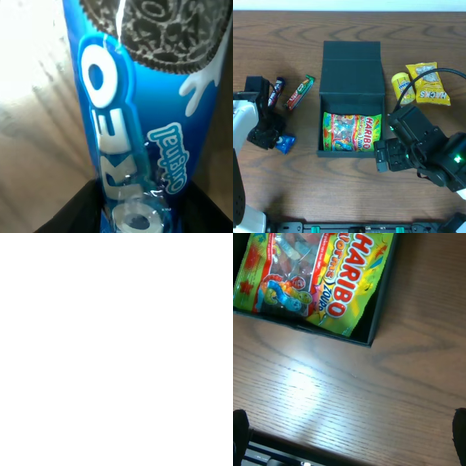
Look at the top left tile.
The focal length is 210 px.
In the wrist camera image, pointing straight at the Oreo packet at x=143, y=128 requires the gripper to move up.
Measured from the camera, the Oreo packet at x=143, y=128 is 5.9 cm away.
